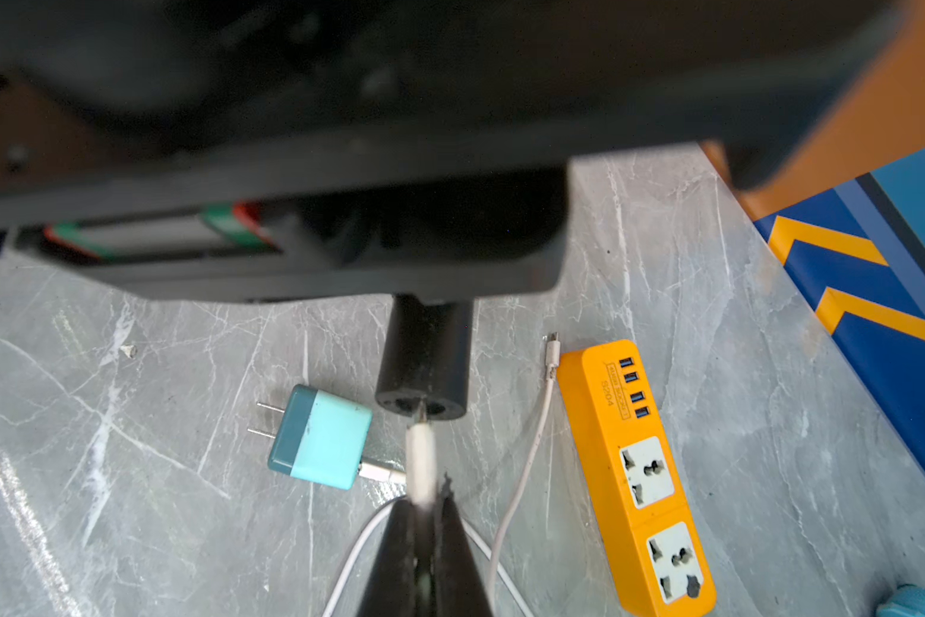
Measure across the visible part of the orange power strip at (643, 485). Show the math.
Physical span ~ 5.7 cm
Edge pixels: (592, 502), (678, 474)
Span in the image = sqrt((678 - 592)**2 + (502 - 474)**2) = 90 px
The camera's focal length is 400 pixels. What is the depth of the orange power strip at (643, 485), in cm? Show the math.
Distance from the camera = focal length * physical span / span in the image = 400 * 5.7 / 90 = 25.3 cm
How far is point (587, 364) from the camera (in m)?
0.263
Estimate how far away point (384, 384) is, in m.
0.107
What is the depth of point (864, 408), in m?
0.383
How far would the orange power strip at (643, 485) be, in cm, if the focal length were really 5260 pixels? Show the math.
Distance from the camera = focal length * physical span / span in the image = 5260 * 5.7 / 90 = 333.1 cm
